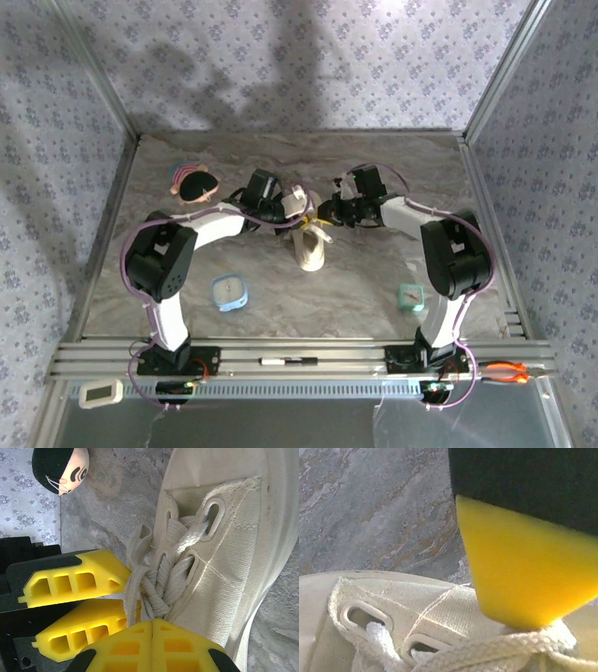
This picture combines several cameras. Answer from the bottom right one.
[request] Is the camera closer to the spot at pixel (303, 626) than to the spot at pixel (528, 540)?
[A] No
[B] Yes
[reply] A
[request] depth of the spot at pixel (476, 579)
[A] 3 in
[B] 2 in
[C] 1 in
[reply] A
[request] Distance of the spot at pixel (332, 625) from the lens?
[A] 3 in
[B] 5 in
[reply] B
[request] Distance from camera: which is greater, the spot at pixel (534, 548) or the spot at pixel (418, 534)?
[A] the spot at pixel (418, 534)
[B] the spot at pixel (534, 548)
[reply] A
[request] How far is the spot at pixel (332, 625) away from the spot at pixel (476, 579)? A rough figure will do.
[reply] 3 in
[request] If you stretched a string from the spot at pixel (303, 626) straight to the spot at pixel (496, 501), how long would it be?
[A] 7 in
[B] 2 in
[C] 4 in
[reply] C
